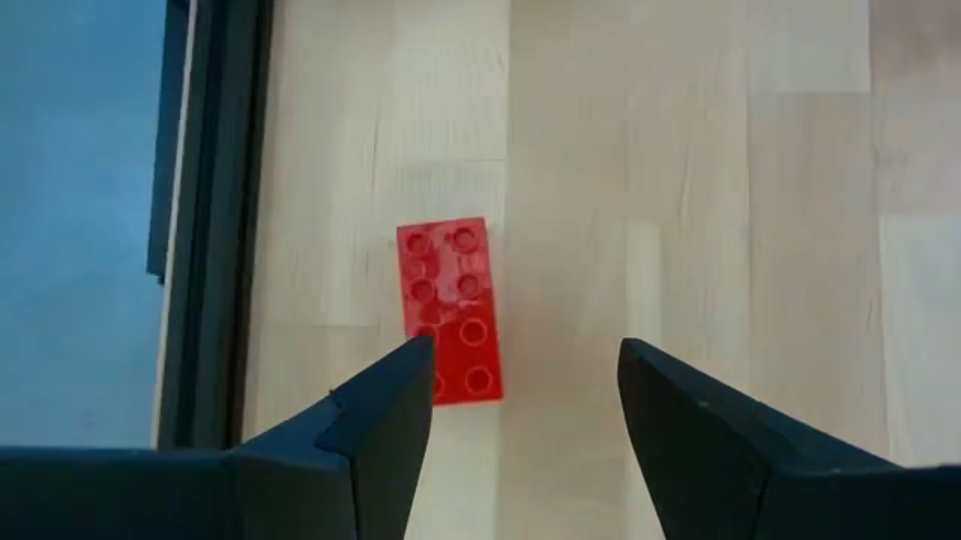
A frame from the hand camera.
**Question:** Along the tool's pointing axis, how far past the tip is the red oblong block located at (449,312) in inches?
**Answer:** 2.3in from the fingertips.

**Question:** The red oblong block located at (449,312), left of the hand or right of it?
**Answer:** Should be left.

